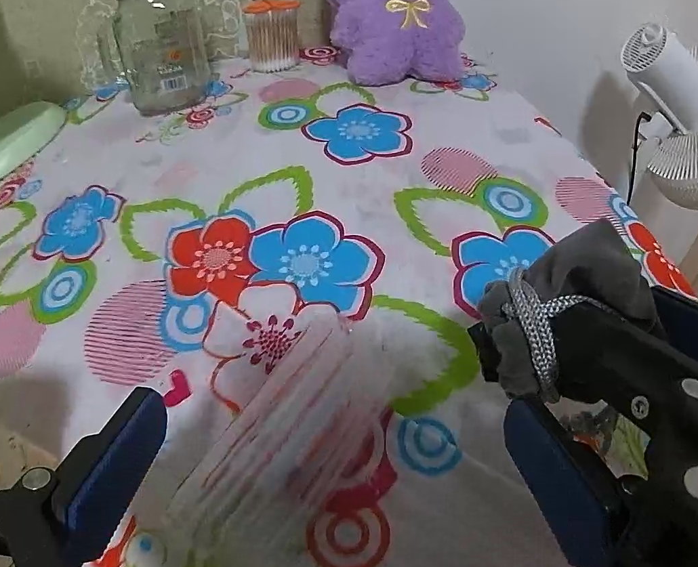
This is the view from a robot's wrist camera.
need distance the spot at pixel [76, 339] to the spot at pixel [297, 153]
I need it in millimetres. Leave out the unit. 190
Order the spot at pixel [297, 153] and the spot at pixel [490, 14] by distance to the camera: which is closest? spot at pixel [297, 153]
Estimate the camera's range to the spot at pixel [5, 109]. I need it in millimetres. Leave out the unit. 388
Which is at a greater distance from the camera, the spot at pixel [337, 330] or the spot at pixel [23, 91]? spot at pixel [23, 91]
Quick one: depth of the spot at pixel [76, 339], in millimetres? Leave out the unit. 182
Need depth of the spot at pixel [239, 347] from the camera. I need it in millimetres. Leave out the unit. 182
